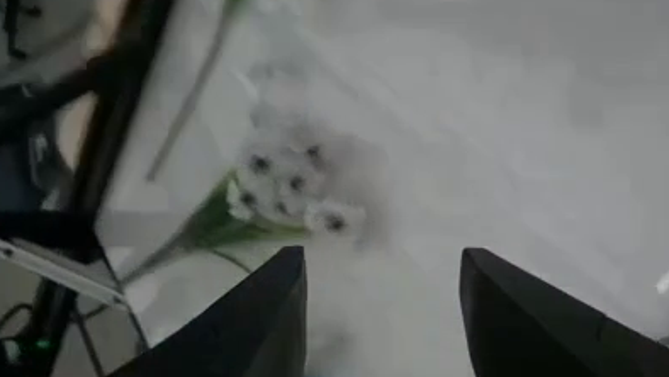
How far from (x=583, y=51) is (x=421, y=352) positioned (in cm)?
17.9

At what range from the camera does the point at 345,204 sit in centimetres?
32.9

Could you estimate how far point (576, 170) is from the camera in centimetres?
25.3

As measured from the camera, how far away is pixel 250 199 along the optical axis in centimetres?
35.3

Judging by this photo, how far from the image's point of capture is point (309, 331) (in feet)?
1.234

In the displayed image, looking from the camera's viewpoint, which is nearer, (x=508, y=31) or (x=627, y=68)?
(x=627, y=68)

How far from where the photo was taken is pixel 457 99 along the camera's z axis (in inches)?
11.73

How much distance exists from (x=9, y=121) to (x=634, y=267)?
506 millimetres

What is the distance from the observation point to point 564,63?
0.257 m

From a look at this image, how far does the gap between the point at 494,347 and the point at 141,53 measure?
517mm

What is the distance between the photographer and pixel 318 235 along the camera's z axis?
0.371m

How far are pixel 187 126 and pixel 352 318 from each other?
0.242 m

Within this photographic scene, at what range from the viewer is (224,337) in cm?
6.8

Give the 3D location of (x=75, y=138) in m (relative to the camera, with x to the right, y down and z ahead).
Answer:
(-0.306, -0.059, 0.649)

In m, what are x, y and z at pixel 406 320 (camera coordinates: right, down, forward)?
(0.041, 0.076, 0.320)

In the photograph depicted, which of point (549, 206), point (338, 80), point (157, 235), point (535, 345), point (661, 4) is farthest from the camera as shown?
point (157, 235)

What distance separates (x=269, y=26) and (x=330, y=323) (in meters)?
0.221

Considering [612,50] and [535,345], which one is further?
[612,50]

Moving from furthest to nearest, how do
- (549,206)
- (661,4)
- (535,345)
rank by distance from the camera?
(549,206)
(661,4)
(535,345)

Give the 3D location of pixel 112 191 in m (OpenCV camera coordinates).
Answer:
(-0.240, 0.003, 0.597)

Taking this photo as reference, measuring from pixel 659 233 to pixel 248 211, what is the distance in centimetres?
22.8

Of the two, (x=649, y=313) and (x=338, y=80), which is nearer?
(x=649, y=313)

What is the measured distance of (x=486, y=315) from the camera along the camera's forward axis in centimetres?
9.1
